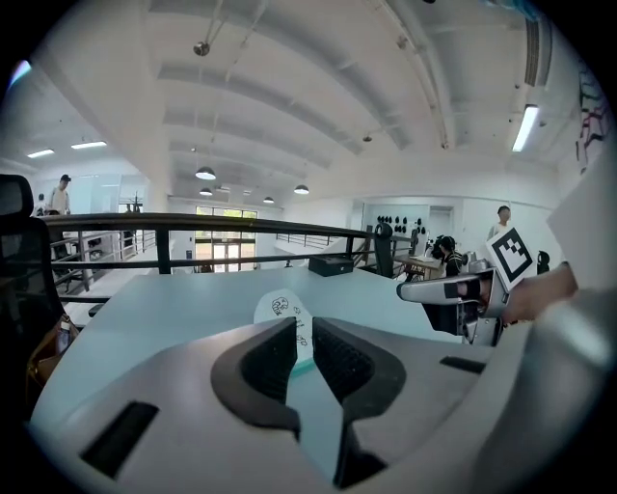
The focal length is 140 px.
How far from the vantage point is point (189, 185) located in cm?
474.9

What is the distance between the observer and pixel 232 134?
3242 mm

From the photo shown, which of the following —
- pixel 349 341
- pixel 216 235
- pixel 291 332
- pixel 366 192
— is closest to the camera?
pixel 349 341

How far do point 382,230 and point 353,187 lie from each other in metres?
3.866

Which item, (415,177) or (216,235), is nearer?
(415,177)

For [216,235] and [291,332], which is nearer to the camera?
[291,332]

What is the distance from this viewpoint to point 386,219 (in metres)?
5.175

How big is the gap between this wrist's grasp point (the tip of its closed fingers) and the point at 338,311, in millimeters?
357

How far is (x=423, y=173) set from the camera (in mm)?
3064

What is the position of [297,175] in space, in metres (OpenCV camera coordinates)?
(-0.435, -2.966, 5.642)

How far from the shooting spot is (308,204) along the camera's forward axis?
20.470ft

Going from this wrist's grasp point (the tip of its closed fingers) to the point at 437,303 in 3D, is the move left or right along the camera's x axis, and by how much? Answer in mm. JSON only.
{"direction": "right", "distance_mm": 157}

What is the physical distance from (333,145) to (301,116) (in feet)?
5.079

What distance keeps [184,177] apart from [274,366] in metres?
7.236

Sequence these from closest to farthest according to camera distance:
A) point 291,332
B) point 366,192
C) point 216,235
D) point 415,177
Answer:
point 291,332 < point 415,177 < point 366,192 < point 216,235

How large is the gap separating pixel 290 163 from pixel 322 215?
237.2cm

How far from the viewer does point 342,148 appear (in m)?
4.142

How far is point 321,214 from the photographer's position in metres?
5.804

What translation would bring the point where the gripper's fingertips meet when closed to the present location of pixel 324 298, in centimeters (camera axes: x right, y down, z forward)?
(5.1, 13.1, 39.6)

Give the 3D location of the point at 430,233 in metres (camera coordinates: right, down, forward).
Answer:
(4.202, -0.456, 4.158)

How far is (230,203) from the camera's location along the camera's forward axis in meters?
5.770

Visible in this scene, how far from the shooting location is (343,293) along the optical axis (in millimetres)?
555

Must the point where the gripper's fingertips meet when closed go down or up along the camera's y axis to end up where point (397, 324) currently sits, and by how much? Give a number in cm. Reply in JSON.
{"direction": "down", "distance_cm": 17.0}

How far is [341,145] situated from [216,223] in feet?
15.277

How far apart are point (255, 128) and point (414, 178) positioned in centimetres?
460.3

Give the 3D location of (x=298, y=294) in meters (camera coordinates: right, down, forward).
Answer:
(-0.035, 0.174, 0.519)

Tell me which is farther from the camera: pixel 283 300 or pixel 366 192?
pixel 366 192
